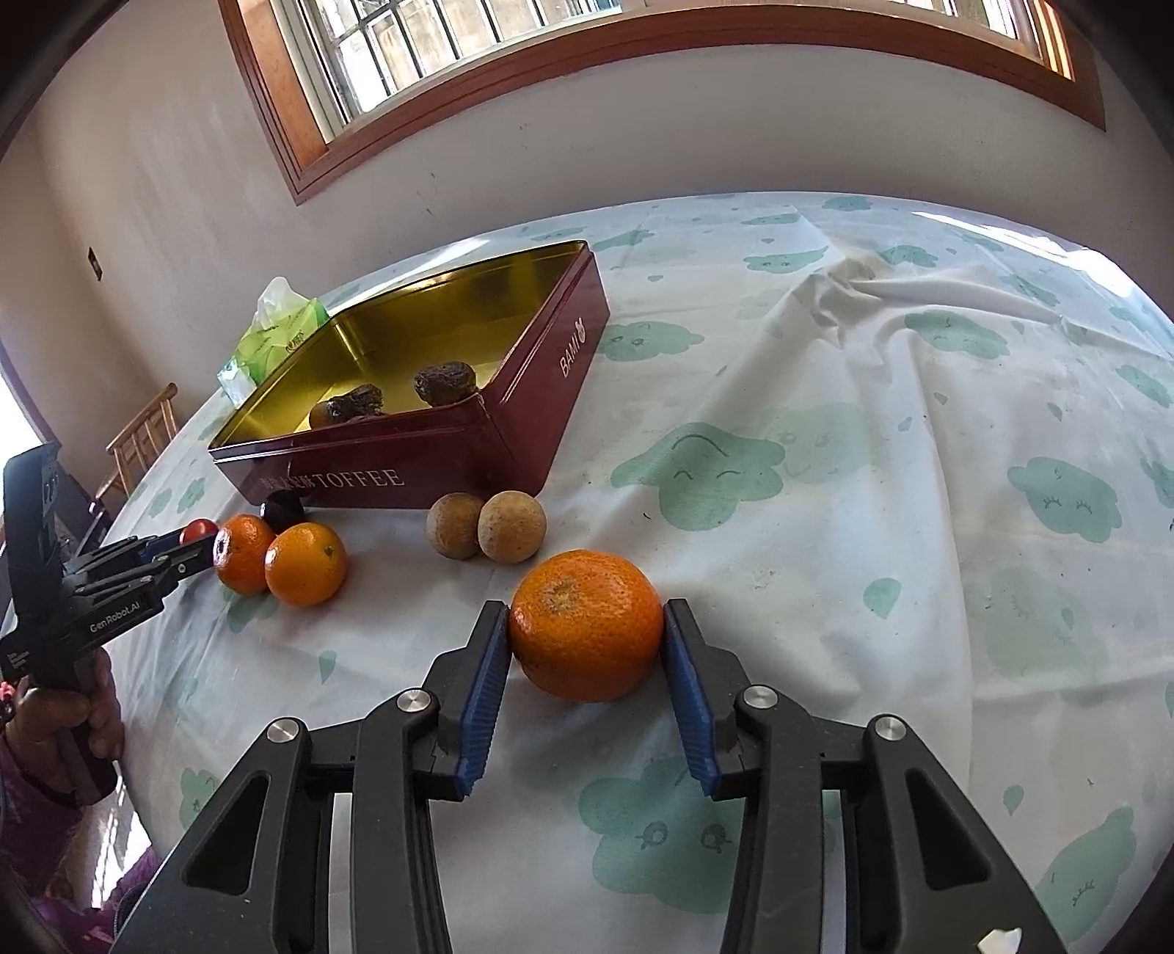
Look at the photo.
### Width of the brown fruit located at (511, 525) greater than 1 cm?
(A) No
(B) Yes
B

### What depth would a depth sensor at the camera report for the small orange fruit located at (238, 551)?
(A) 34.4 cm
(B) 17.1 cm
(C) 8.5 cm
B

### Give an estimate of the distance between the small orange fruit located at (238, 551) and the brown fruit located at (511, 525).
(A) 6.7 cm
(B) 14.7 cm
B

